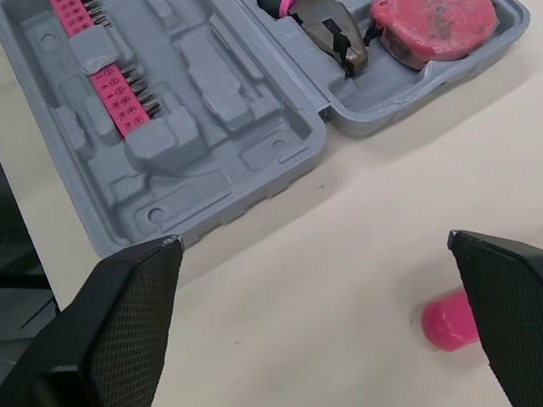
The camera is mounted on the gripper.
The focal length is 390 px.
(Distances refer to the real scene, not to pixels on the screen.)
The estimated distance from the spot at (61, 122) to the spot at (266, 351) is 15.3 centimeters.
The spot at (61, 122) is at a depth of 20.3 centimeters.
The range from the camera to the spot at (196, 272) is 18.1 centimeters.
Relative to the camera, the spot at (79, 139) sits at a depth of 19.8 centimeters.
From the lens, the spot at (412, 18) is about 20.2 centimeters away.
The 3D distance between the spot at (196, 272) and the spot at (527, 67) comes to 20.4 centimeters.
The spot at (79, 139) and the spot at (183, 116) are 5.3 centimeters apart.
